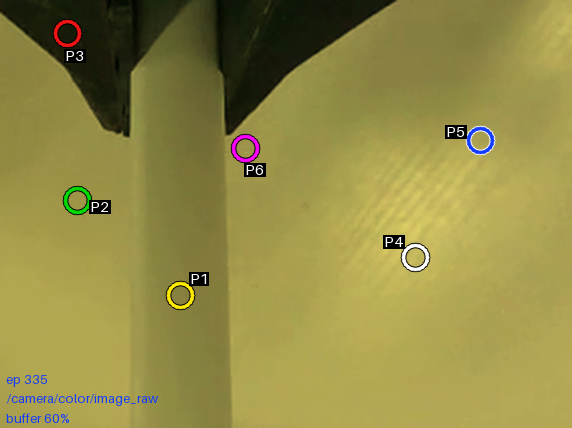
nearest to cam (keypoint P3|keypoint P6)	keypoint P3
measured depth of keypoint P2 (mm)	513
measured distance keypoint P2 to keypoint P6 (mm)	129
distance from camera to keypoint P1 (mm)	97
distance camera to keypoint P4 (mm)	447
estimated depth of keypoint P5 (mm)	415
